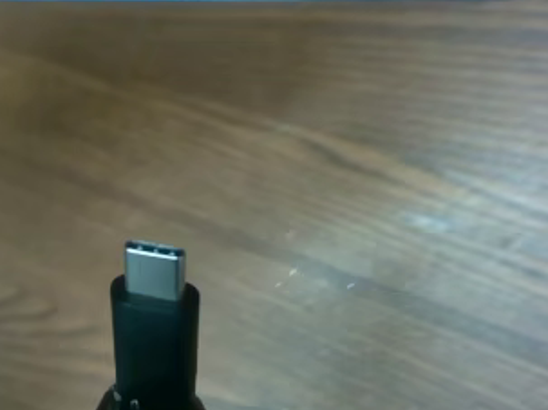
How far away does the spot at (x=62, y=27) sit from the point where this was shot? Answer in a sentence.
The distance from the camera to the spot at (x=62, y=27) is 41.2 centimeters.
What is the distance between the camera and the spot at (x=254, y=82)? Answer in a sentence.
The camera sees the spot at (x=254, y=82) at a depth of 37.8 centimeters.
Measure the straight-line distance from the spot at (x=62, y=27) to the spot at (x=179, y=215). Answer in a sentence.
In the real scene, the spot at (x=62, y=27) and the spot at (x=179, y=215) are separated by 17.0 centimeters, point to point.
